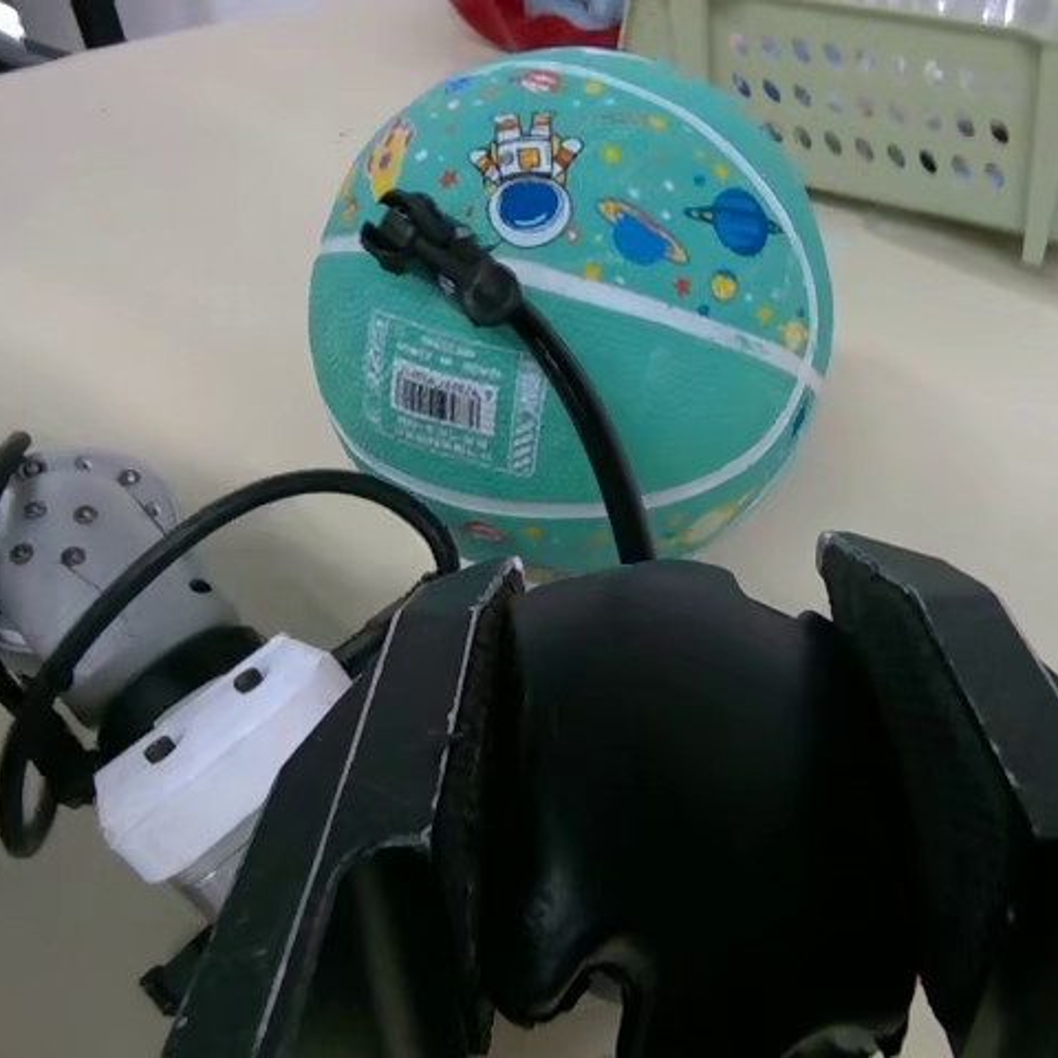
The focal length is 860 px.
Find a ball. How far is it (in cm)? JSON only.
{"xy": [646, 214], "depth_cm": 22.2}
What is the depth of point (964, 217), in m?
0.479
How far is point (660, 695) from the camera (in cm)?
7.5
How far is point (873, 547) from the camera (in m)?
0.087
